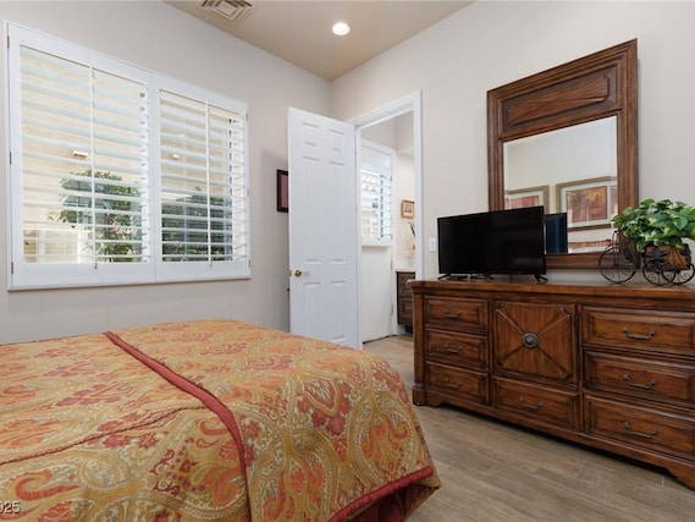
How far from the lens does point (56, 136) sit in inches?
93.9

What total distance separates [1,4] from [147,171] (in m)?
1.22

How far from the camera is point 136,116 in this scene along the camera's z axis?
8.99 ft

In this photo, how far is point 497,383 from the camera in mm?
2334

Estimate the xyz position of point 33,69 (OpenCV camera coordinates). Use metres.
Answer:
(-2.02, -1.23, 2.31)

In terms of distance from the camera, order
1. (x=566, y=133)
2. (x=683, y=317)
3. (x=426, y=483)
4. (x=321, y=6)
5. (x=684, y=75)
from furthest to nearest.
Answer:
(x=321, y=6) → (x=566, y=133) → (x=684, y=75) → (x=683, y=317) → (x=426, y=483)

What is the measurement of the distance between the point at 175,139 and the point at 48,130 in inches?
32.3

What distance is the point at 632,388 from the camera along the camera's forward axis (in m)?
1.85

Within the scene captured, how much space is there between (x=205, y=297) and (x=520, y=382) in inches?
97.6

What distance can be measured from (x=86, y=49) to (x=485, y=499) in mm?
3625

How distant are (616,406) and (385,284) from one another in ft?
11.4

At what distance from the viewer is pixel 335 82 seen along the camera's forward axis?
4.18m

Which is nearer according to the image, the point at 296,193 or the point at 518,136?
the point at 518,136

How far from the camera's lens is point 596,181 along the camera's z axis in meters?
2.35

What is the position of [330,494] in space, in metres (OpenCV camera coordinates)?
(-0.05, 0.66, 1.03)

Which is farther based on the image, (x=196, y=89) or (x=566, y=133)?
(x=196, y=89)

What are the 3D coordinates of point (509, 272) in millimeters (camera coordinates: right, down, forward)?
(1095, 74, 2486)

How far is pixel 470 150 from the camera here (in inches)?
117

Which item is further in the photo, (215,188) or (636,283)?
(215,188)

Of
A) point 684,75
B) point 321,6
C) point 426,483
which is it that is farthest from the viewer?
point 321,6

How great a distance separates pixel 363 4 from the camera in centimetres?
293

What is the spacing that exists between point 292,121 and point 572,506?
130 inches

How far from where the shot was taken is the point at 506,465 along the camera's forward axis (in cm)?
190
